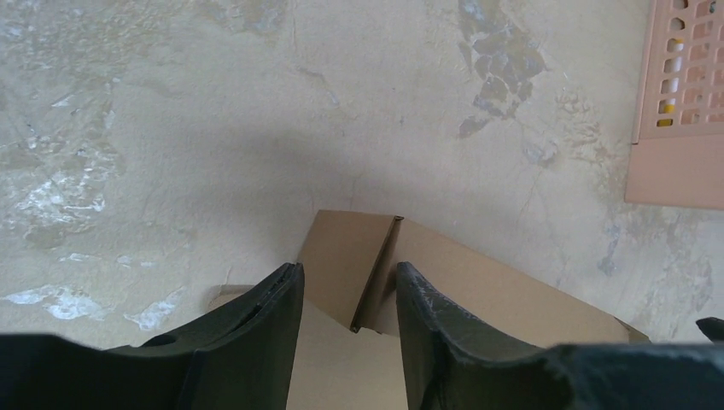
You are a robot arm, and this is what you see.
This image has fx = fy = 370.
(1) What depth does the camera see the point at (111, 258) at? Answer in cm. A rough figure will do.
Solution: I'd say 18 cm.
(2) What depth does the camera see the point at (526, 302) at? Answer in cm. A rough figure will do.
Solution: I'd say 19 cm.
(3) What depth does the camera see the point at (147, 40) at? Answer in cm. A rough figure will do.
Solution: I'd say 18 cm.
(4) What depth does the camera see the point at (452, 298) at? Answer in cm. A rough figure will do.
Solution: I'd say 16 cm.
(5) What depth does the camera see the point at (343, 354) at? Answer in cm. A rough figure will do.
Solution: I'd say 25 cm.
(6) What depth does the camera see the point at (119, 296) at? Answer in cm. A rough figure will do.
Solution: I'd say 19 cm.
